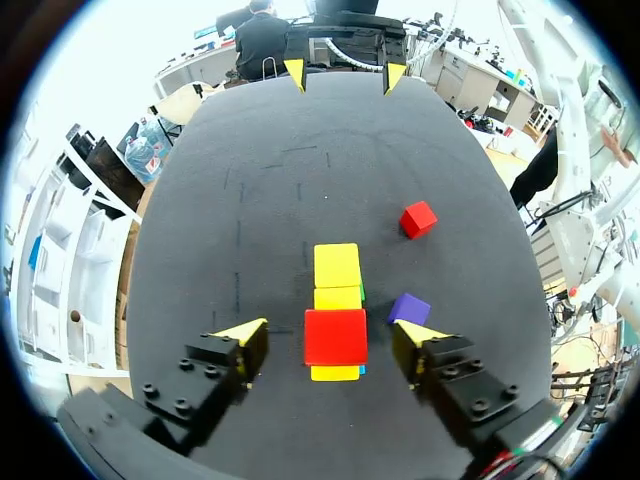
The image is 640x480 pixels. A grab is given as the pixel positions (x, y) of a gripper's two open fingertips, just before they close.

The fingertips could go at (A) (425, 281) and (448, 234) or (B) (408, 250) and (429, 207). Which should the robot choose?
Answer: B

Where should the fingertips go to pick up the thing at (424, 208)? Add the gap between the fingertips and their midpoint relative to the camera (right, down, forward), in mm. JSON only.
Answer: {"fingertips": [[405, 202], [426, 249]], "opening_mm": 68, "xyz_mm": [108, -25, 249]}

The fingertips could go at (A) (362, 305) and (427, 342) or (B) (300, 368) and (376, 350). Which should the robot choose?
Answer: B

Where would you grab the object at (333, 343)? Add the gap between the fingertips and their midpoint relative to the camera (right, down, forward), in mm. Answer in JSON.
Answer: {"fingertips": [[293, 336], [375, 336]], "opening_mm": 53, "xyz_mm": [3, 59, 125]}

